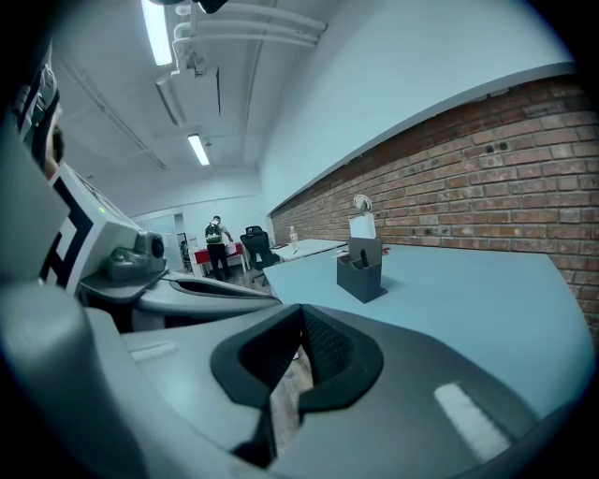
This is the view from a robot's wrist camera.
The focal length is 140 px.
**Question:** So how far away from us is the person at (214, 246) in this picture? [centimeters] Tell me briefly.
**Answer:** Approximately 283.7 cm.

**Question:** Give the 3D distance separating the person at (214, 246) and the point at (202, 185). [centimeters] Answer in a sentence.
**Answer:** It comes to 202.9 cm.

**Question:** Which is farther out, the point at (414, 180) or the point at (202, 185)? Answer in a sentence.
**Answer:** The point at (202, 185) is deeper.

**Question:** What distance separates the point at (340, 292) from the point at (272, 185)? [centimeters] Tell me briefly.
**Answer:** Around 269.9 cm.

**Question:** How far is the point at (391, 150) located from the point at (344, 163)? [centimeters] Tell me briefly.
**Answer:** Approximately 38.6 cm.

